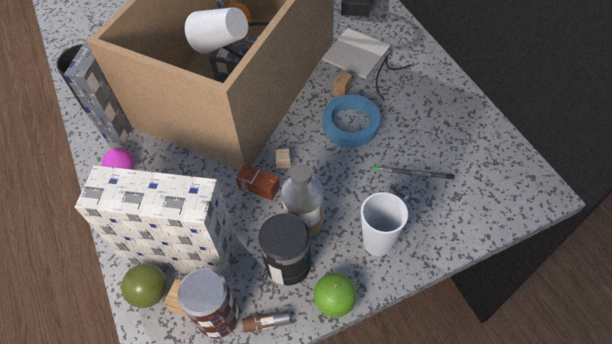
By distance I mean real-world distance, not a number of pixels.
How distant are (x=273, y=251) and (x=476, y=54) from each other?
56.6 centimetres

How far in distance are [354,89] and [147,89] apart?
404mm

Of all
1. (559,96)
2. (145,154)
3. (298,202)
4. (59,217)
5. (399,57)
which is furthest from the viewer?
(59,217)

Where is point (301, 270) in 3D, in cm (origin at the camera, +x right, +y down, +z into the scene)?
(-0.6, 14.7, 73.5)

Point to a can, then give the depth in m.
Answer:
(208, 302), 0.636 m

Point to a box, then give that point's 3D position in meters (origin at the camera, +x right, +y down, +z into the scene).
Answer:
[160, 218], at (-0.187, 0.060, 0.628)

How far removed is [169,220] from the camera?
0.63 m

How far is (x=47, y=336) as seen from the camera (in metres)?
1.42

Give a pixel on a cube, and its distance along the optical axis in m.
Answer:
(282,158), 0.872 m

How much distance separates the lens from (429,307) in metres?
1.43

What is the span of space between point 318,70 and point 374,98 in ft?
0.45

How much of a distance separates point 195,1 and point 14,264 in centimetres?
111.0

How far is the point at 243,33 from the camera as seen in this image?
835 mm

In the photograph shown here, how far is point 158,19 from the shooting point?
2.929 ft

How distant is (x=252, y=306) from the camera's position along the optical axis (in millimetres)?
756

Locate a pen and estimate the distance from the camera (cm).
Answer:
(414, 172), 86.8 cm

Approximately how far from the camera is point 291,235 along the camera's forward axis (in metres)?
0.70

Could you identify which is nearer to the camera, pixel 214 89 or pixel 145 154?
pixel 214 89

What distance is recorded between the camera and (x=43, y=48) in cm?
208.3

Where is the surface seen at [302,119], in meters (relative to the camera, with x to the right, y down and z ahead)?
(-0.007, -0.102, 0.952)

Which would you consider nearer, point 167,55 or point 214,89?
point 214,89
